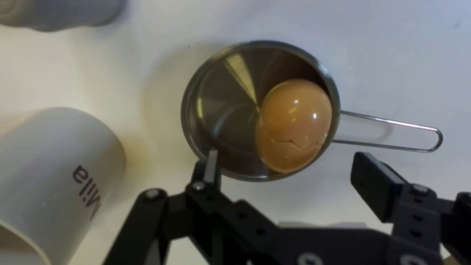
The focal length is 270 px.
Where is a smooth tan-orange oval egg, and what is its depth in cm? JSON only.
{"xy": [295, 118], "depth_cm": 15.1}
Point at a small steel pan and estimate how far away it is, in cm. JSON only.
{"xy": [233, 81], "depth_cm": 17.4}
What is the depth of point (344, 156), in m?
0.20
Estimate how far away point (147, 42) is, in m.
0.17
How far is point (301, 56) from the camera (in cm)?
16.2
